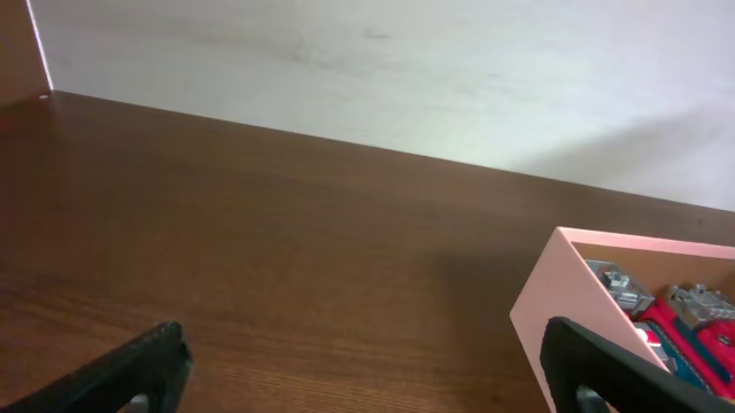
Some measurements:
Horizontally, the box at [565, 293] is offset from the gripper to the right.
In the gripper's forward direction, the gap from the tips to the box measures 14.6 cm.
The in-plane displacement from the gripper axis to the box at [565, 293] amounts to 14.4 cm to the right and 10.4 cm down.
